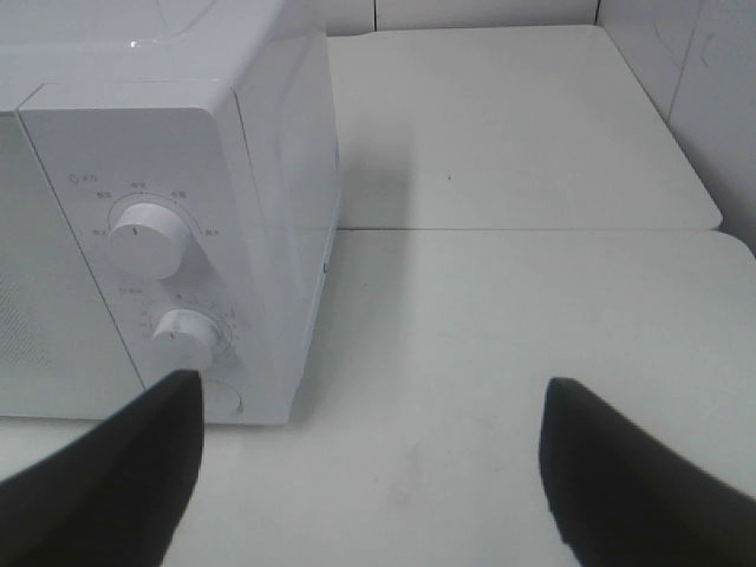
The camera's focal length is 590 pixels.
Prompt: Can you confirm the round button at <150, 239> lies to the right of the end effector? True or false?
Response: false

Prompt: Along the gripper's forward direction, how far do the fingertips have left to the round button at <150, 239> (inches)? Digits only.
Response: 7.1

